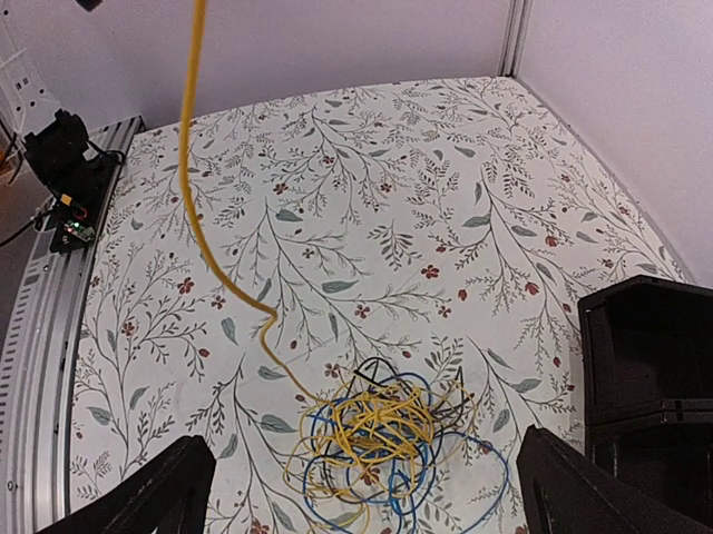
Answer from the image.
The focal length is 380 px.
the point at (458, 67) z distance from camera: 66.5 cm
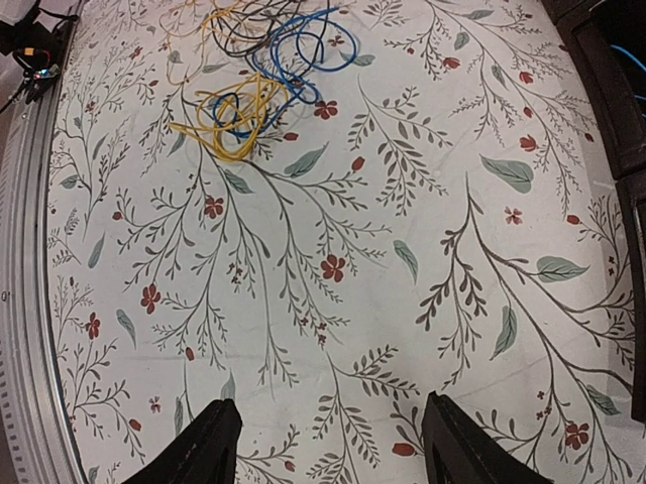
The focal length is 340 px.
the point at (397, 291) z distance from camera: 17.1 cm
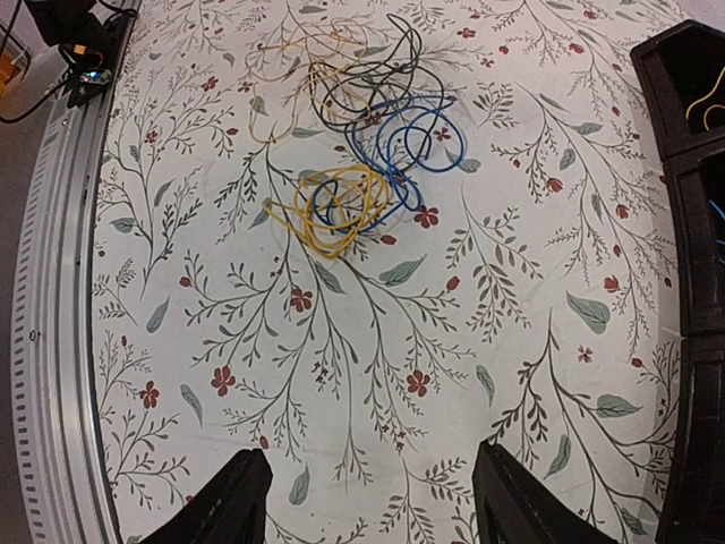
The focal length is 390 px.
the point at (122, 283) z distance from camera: 26.8 cm
